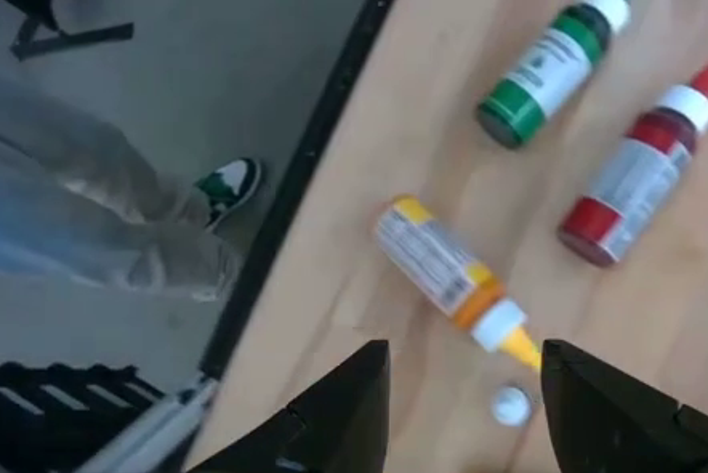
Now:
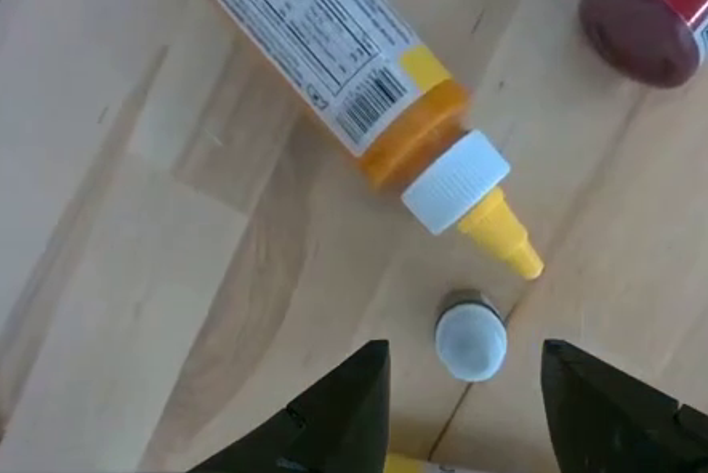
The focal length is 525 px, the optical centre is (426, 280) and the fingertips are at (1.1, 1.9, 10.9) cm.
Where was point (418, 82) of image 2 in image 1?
[475, 279]
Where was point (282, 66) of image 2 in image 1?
[413, 278]
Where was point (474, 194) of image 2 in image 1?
[506, 329]
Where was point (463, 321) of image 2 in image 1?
[507, 395]
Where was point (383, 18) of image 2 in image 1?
[458, 253]
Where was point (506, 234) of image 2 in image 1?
[524, 349]
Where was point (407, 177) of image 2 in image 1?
[472, 324]
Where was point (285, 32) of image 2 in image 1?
[414, 263]
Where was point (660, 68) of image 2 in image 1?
[599, 261]
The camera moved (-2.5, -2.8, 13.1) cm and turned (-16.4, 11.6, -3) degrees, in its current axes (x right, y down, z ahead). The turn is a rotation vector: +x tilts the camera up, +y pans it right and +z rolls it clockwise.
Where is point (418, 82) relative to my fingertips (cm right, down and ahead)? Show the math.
Match in image 1: (475, 279)
Lens distortion: small
Corrected for the turn = (475, 279) rotated by (16.4, -11.6, 3) degrees = (372, 124)
Parallax in x = 372 - 418 = -46 px
Pixels from centre = 372 - 426 = -54 px
Depth = (focal length · move right - pixels from centre · move ahead) / parallax = (525 · (-2.5) - (-54) · 13.1) / (-46) = (-1312.5 - (-707.4)) / (-46) = -605.1 / (-46) = 13.2 cm
Right of the camera = (x - centre x) · depth / focal length = (418 - 426) · 13.2 / 525 = -0.2 cm
Down from the camera = (y - centre y) · depth / focal length = (82 - 280) · 13.2 / 525 = -5.0 cm
From the fingertips = (right, down, depth) - fingertips = (-0.2, -5.0, 13.2) - (1.1, 1.9, 10.9) = (-1.3, -6.9, 2.3) cm
Is that point where the fingertips would close? no
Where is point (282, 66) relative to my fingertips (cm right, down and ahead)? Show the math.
Match in image 1: (413, 278)
Lens distortion: small
Corrected for the turn = (413, 278) rotated by (16.4, -11.6, 3) degrees = (305, 117)
Parallax in y = 117 - 66 = 51 px
Pixels from centre = 117 - 280 = -163 px
Depth = (focal length · move down - pixels from centre · move ahead) / parallax = (525 · (-2.8) - (-163) · 13.1) / 51 = (-1470 - (-2135.3)) / 51 = 665.3 / 51 = 13.0 cm
Right of the camera = (x - centre x) · depth / focal length = (282 - 426) · 13.0 / 525 = -3.6 cm
Down from the camera = (y - centre y) · depth / focal length = (66 - 280) · 13.0 / 525 = -5.3 cm
From the fingertips = (right, down, depth) - fingertips = (-3.6, -5.3, 13.0) - (1.1, 1.9, 10.9) = (-4.7, -7.2, 2.1) cm
Is that point where the fingertips would close? no
